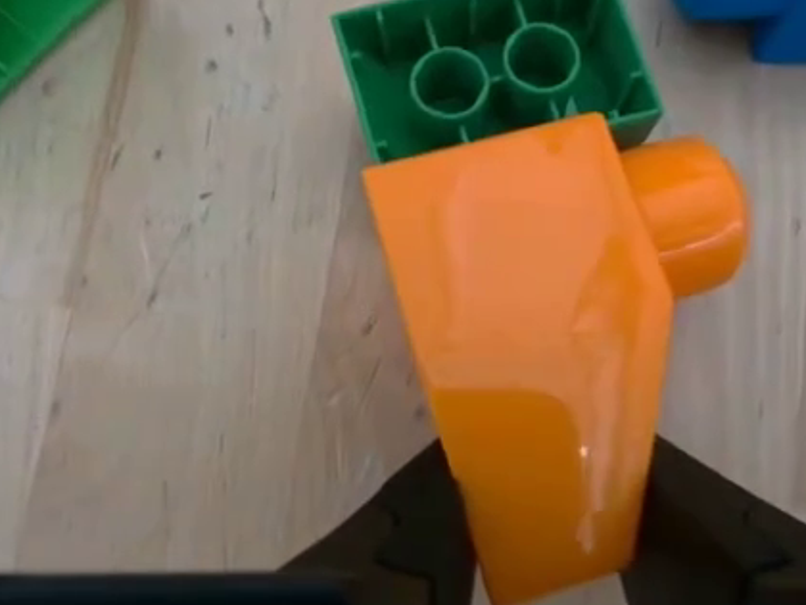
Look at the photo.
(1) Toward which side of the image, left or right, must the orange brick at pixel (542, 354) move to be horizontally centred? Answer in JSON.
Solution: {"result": "left"}
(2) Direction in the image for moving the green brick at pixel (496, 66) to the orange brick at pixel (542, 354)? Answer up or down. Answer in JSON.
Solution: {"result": "down"}
